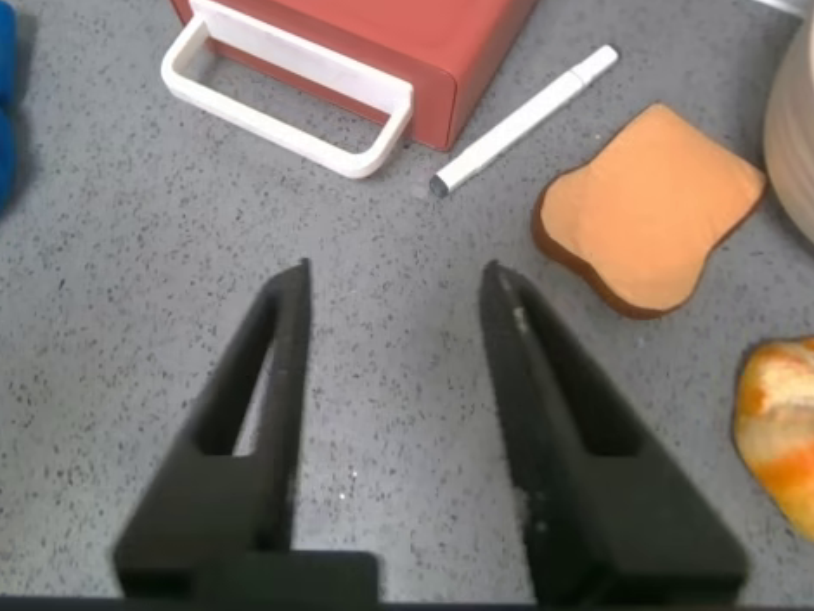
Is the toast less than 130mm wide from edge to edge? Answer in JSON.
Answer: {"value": true}
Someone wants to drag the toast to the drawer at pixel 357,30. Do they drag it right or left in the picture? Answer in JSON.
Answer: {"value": "left"}
